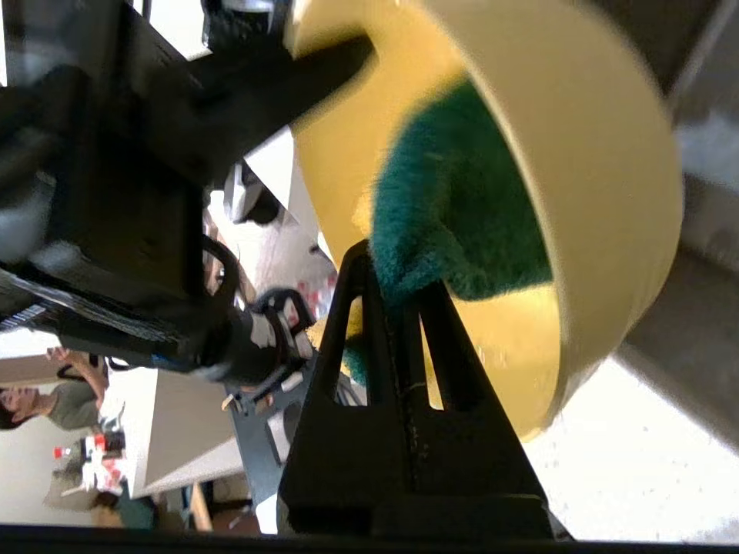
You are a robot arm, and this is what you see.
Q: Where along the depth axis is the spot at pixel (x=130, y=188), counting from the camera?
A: It's about 0.151 metres away.
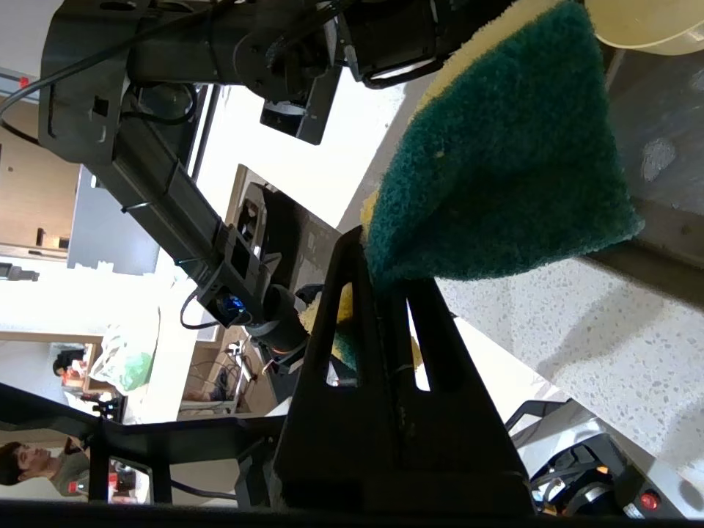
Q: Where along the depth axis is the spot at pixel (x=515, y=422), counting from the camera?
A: It's about 1.137 metres away.
